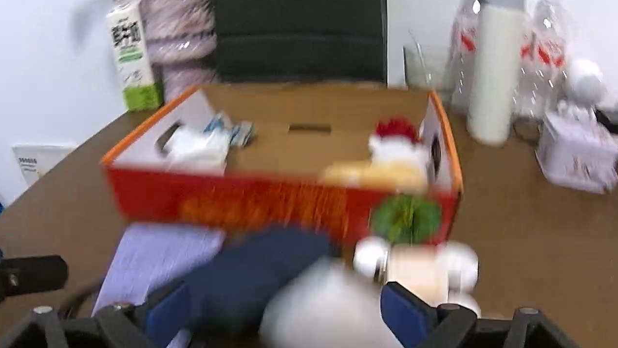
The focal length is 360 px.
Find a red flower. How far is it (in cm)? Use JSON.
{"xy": [398, 127], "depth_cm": 42.0}
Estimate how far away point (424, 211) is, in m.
0.271
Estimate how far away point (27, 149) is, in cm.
99.4
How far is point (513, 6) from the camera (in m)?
0.327
